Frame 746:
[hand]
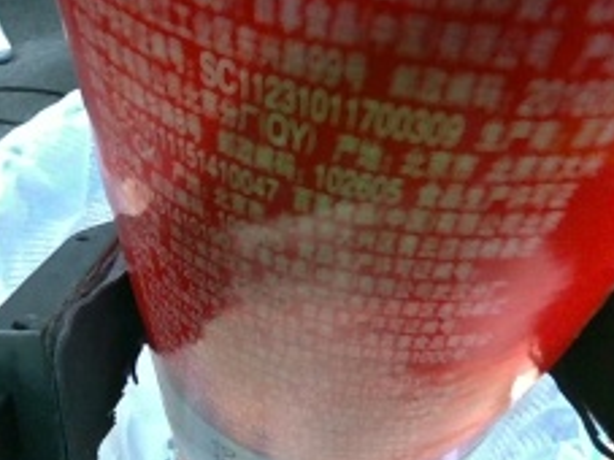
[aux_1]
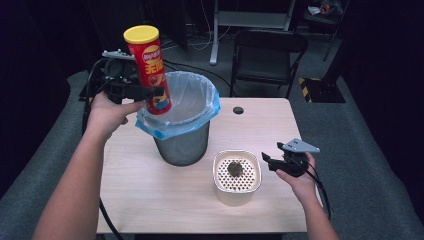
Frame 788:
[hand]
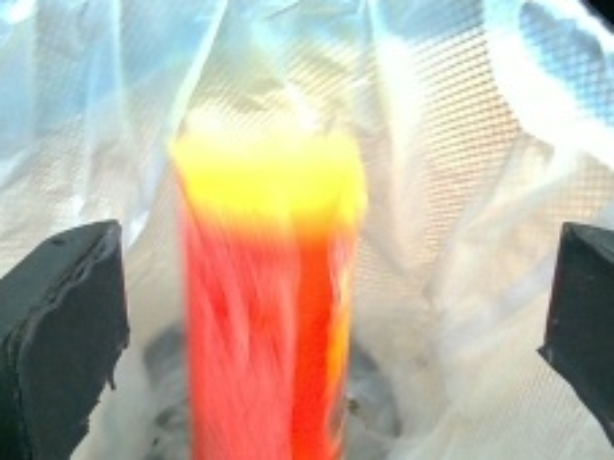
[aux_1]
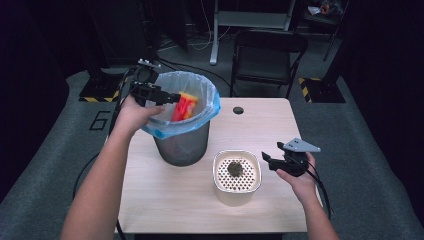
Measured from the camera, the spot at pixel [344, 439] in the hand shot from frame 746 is 7.3 centimetres away.
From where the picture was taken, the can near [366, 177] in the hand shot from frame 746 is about 4.4 centimetres away.
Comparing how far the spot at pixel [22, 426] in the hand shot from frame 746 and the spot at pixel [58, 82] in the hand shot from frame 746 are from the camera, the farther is the spot at pixel [58, 82] in the hand shot from frame 746.
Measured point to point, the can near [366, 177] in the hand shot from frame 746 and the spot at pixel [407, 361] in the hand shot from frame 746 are 2.4 centimetres apart.
